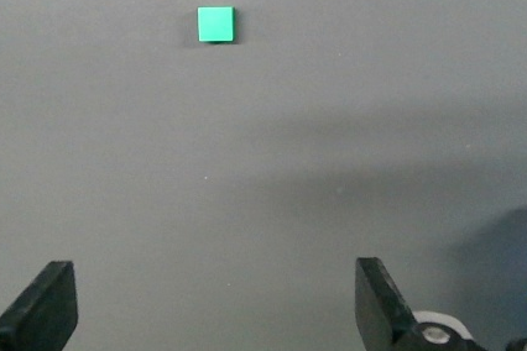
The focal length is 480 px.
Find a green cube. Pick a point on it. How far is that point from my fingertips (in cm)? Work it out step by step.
Where the fingertips would meet: pixel (217, 291), depth ≈ 16.4 cm
Green cube: pixel (214, 19), depth ≈ 51.0 cm
Ahead = object depth − fingertip depth = 51.0 − 16.4 = 34.6 cm
Right of the fingertips ≈ -2.5 cm
Down from the fingertips ≈ -15.9 cm
Total distance = √(ahead² + right² + down²) = √(34.6² + (-2.5)² + (-15.9)²) = 38.2 cm
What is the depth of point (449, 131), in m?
0.550
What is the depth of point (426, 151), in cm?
55.6
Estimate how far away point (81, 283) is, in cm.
59.7
